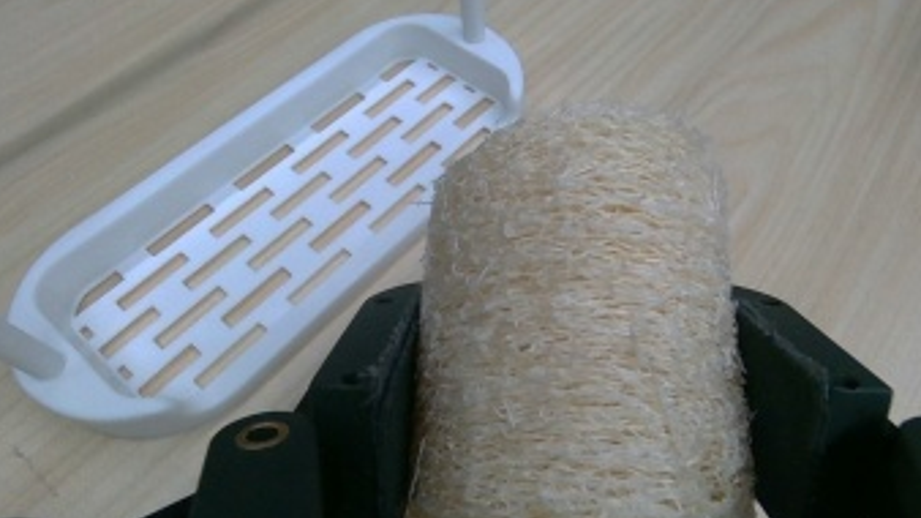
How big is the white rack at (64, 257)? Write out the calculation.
True size ≈ 16.2 cm
Edge pixels: (35, 397), (520, 63)
Size in the image = sqrt((520 - 35)^2 + (397 - 63)^2) = 589 px
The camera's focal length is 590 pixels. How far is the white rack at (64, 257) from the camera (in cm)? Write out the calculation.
Distance = focal length * true size / size in the image = 590 * 16.2 / 589 = 16.2 cm
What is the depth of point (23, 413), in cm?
15.3
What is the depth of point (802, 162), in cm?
19.9
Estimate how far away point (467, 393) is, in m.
0.062
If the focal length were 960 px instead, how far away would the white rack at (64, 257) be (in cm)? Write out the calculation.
Distance = focal length * true size / size in the image = 960 * 16.2 / 589 = 26.4 cm
